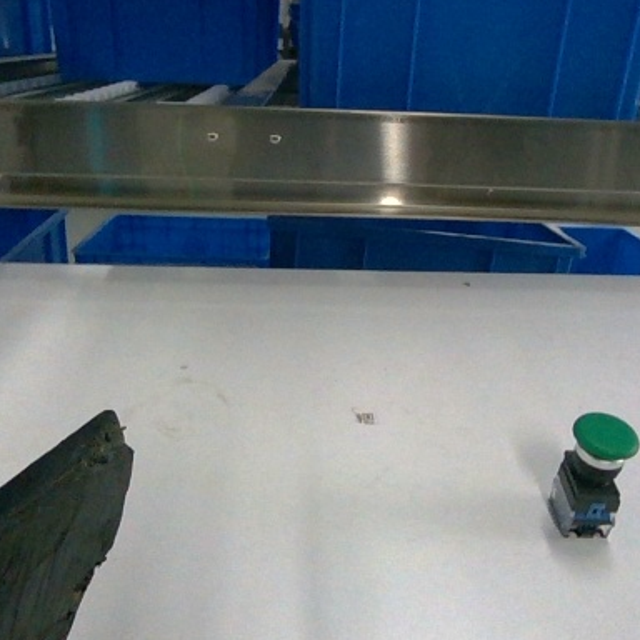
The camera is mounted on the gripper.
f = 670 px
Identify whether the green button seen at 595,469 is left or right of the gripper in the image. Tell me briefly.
Confirmed: right.
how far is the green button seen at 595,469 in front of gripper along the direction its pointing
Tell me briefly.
20.3 cm forward.
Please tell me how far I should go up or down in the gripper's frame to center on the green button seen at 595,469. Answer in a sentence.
Moving 21.2 cm down aligns it.
